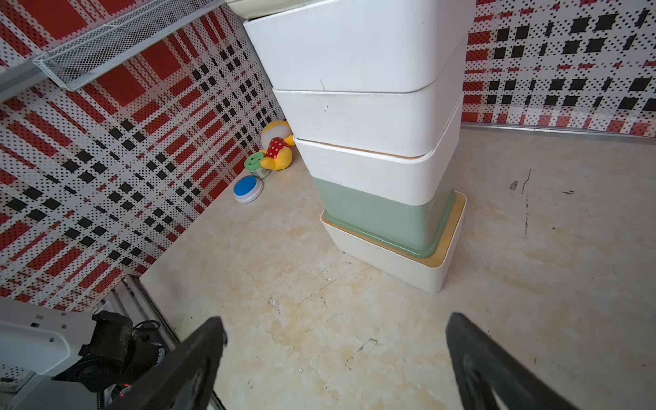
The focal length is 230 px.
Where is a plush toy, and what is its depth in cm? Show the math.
Pixel: (276, 133)
Edges: (275, 170), (279, 120)
Size in pixels = √((279 - 275)² + (170 - 120)²) = 50 px
Real size ≈ 15.9 cm
Distance = focal length × real size / size in pixels = 230 × 15.9 / 50 = 73.1 cm
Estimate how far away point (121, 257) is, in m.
0.628
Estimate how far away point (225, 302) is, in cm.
49.1
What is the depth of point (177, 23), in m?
0.560
